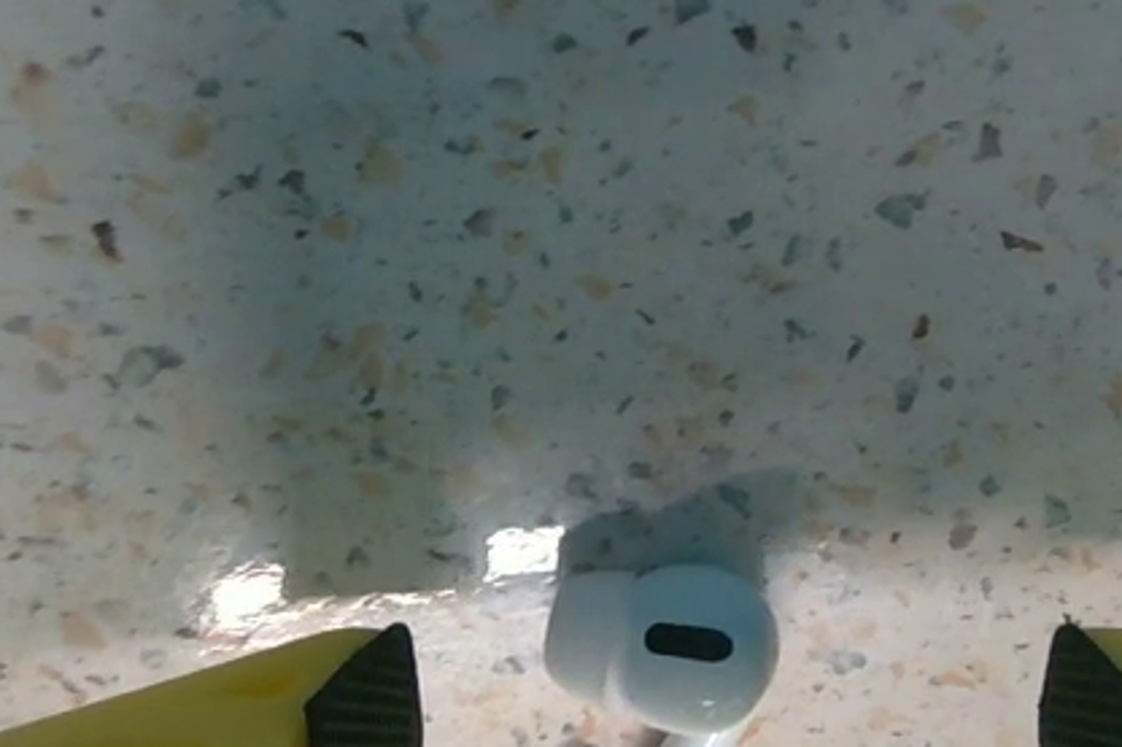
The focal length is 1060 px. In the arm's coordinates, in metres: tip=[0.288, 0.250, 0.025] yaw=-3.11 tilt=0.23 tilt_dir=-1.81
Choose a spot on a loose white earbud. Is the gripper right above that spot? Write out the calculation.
Loose white earbud: pixel (662, 653)
Where the gripper would land: (728, 681)
Gap right in the image ~ -0.006 m
Gap up in the image ~ 0.002 m
Image right, in the arm's axes = (cos(yaw), sin(yaw)) = (cos(-3.11), sin(-3.11)) = (-1.000, -0.032)
Image up, in the arm's axes = (-sin(yaw), cos(yaw)) = (0.032, -1.000)
Move = gap right * image right + gap up * image up = -0.006 * (-1.000, -0.032) + 0.002 * (0.032, -1.000) = (0.006, -0.002) m
New position = tip + move = (0.288, 0.250) + (0.006, -0.002) = (0.294, 0.248) m
Distance to move = sqrt(0.006**2 + (-0.002)**2) = 0.006 m
Lined up (within 0.02 m)? 0.006 < 0.02, so yes
